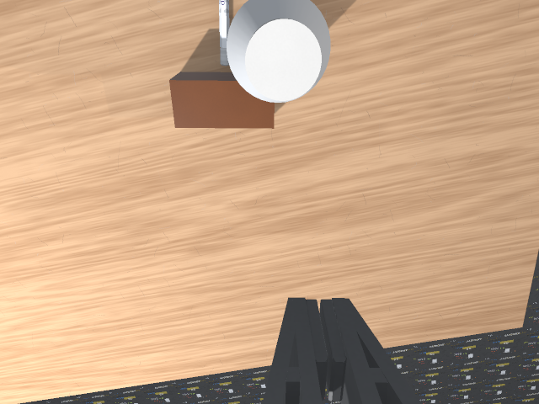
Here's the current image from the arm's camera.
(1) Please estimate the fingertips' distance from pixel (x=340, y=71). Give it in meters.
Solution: ~0.252 metres
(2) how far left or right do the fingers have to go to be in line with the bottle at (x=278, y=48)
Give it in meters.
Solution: Left 0.007 metres
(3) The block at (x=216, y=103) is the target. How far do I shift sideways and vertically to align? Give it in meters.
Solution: Left 0.050 metres, then up 0.023 metres
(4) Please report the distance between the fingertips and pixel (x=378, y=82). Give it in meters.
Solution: ~0.261 metres
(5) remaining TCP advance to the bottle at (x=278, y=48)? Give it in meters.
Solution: ~0.087 metres
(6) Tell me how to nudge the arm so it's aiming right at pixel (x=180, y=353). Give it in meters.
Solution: Left 0.127 metres, then down 0.299 metres
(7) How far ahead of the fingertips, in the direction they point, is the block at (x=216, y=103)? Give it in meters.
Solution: ~0.206 metres
